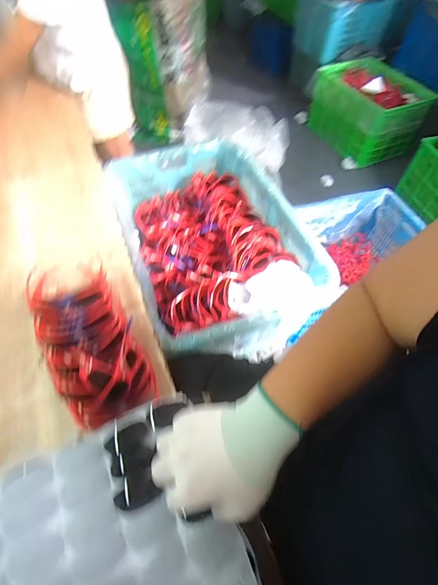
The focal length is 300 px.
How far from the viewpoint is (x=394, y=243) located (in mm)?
1489

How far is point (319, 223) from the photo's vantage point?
1372mm

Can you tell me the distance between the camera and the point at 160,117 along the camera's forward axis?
2.107m

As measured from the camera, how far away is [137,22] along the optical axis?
1.671 metres

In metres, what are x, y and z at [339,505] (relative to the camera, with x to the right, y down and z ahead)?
(0.178, 0.314, 0.446)

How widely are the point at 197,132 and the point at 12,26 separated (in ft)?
2.896

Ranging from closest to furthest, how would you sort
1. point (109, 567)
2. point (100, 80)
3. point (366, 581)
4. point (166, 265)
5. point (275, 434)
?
point (275, 434)
point (109, 567)
point (366, 581)
point (166, 265)
point (100, 80)

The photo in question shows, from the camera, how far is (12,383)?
0.520 m

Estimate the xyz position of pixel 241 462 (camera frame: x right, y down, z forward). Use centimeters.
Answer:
(2.1, 15.5, 27.5)

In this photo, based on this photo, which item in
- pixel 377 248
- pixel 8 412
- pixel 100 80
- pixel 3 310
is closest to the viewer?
pixel 8 412

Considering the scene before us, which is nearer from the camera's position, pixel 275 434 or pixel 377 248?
pixel 275 434

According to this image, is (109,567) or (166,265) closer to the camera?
(109,567)

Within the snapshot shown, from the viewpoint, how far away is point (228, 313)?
71.3cm

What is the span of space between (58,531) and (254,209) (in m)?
0.877

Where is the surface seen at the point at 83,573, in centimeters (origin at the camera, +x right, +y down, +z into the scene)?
(-13.8, 28.6, 30.7)

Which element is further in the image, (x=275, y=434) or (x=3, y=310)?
(x=3, y=310)

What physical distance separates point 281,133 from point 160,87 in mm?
978

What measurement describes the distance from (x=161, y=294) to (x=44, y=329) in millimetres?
406

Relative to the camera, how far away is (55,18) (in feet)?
3.163

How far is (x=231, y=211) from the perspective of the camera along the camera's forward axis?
962 mm

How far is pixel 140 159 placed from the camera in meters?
0.934

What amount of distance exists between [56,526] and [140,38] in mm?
2268

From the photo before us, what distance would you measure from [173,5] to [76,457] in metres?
2.151
